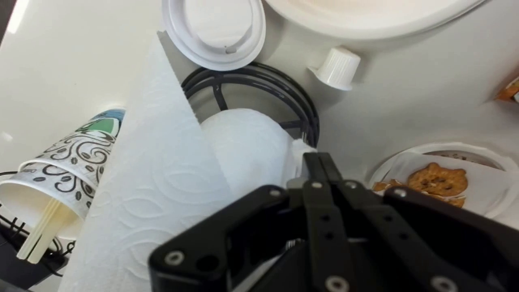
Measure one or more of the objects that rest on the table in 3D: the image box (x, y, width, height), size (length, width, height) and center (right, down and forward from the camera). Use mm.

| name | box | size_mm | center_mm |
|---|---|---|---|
| black wire rack | [181, 62, 139, 85] | [150, 57, 21] | [-2, -52, 300] |

